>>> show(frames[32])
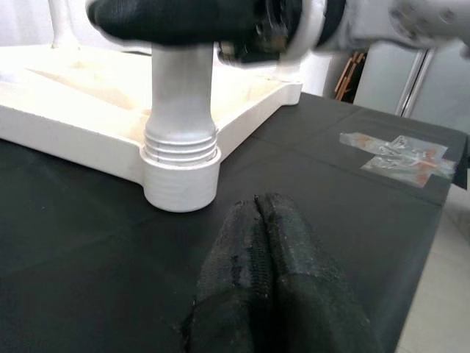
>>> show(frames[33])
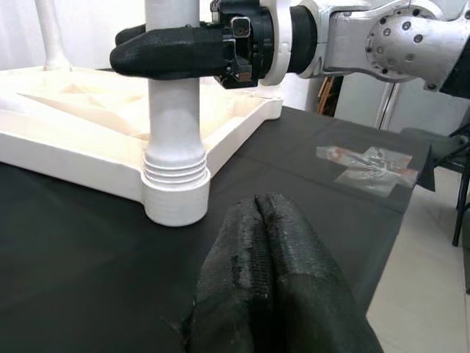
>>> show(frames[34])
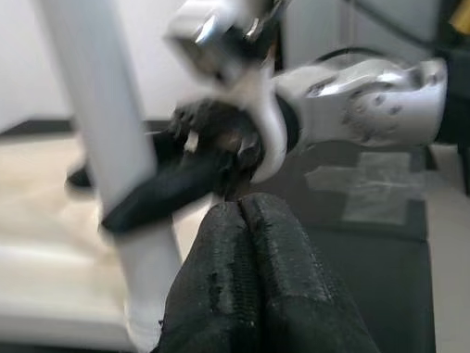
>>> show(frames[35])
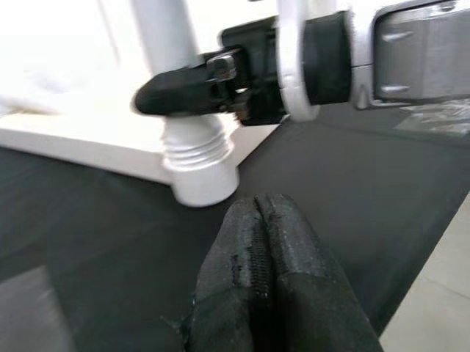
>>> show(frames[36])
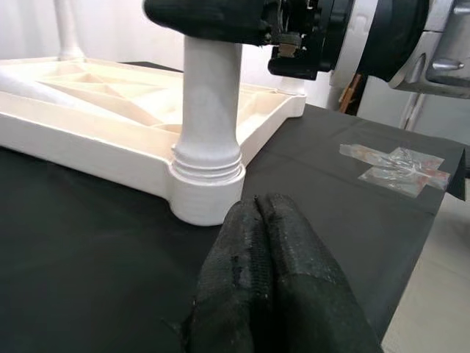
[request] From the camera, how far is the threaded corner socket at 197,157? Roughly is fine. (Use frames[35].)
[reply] 26 centimeters
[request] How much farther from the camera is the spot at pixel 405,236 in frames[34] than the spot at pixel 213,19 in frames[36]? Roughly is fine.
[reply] 25 centimeters
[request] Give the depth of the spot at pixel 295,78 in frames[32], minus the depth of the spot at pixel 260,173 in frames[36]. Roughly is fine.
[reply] 19 centimeters
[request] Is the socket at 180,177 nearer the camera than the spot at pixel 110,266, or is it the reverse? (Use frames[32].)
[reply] the spot at pixel 110,266
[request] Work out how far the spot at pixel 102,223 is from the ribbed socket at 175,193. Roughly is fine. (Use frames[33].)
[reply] 7 centimeters
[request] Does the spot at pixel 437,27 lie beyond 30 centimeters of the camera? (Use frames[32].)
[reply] no
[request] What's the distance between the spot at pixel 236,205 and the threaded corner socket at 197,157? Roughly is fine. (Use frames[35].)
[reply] 18 centimeters
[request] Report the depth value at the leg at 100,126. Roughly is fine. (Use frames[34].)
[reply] 22 centimeters
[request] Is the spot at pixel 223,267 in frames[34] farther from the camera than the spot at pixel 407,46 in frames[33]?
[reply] no
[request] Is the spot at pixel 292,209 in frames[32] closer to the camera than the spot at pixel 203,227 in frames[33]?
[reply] yes
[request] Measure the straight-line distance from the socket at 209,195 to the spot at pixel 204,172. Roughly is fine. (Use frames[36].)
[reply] 2 centimeters
